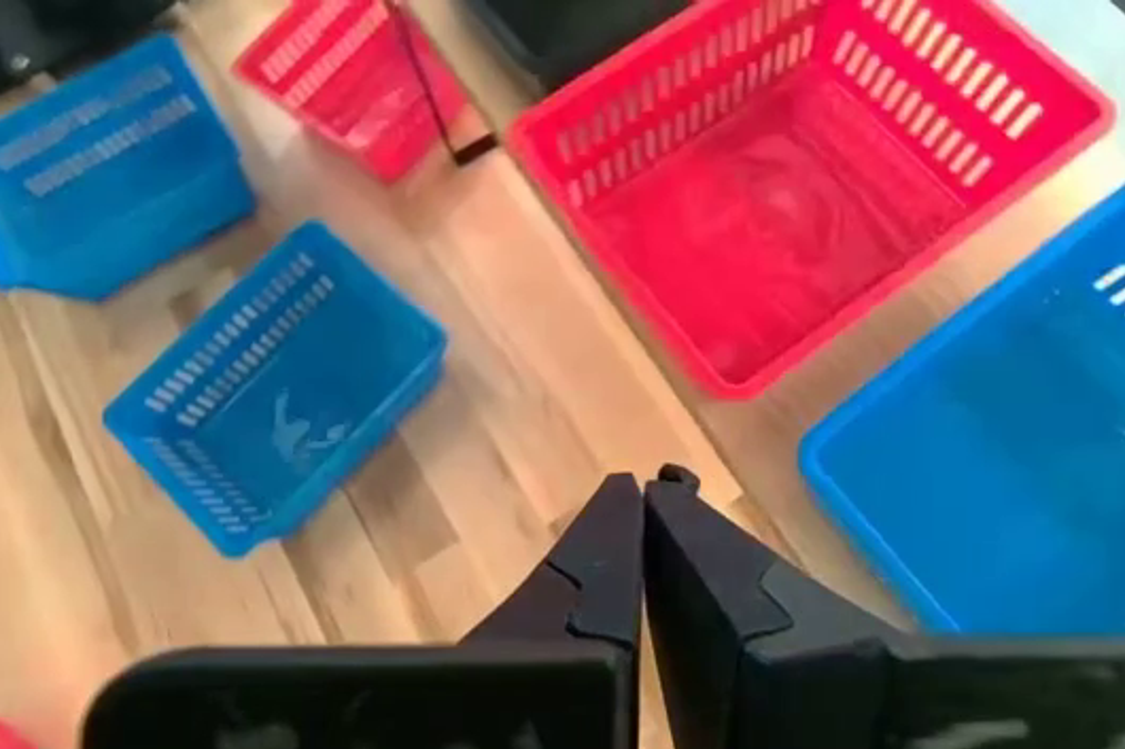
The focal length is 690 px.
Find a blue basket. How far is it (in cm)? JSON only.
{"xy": [279, 391], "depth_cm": 40.3}
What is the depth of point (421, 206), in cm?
43.3
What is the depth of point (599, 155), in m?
0.244
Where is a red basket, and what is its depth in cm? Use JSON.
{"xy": [788, 147], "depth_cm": 26.9}
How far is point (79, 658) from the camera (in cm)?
36.8
